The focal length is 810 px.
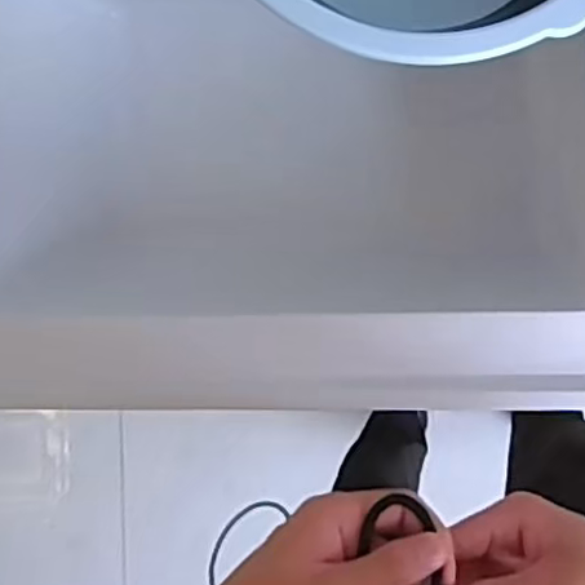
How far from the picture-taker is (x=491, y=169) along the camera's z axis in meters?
0.821

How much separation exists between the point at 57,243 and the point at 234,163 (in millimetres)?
187

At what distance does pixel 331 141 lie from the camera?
32.50 inches

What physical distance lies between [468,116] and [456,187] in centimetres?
7.6

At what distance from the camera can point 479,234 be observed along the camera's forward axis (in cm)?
83.5

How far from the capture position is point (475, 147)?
0.820 metres

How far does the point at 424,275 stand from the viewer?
854mm

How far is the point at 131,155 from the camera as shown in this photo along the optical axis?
740 mm

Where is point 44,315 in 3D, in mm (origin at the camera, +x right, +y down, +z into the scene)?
(-199, 15, 707)

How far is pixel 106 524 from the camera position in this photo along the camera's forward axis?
1569 millimetres

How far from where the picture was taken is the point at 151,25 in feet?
2.347

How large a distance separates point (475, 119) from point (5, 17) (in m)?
0.447

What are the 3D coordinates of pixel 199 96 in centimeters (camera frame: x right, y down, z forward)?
(-8.7, -18.6, 76.7)

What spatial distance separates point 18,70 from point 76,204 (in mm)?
123

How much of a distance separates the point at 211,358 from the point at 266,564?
0.436 m

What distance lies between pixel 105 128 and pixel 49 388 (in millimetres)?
220

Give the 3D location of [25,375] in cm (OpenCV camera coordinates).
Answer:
(-20.8, 6.1, 69.8)

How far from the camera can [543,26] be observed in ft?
1.447
